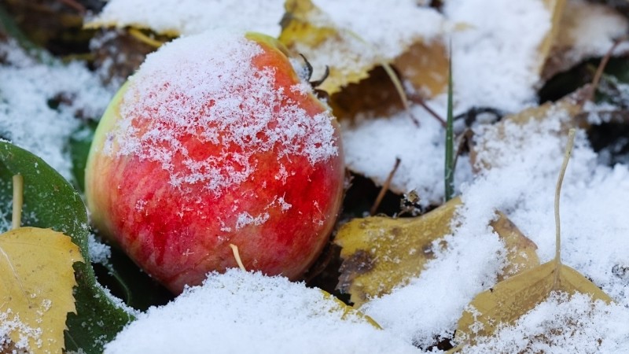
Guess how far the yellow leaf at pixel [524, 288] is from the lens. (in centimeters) 25.4
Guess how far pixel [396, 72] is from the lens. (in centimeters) 34.7
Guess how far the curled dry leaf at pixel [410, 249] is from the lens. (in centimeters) 27.8
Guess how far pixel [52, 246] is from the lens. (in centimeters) 25.3
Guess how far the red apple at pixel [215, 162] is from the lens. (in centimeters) 25.9
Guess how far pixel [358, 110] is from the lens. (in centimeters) 34.0
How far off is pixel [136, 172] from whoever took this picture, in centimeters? 26.3
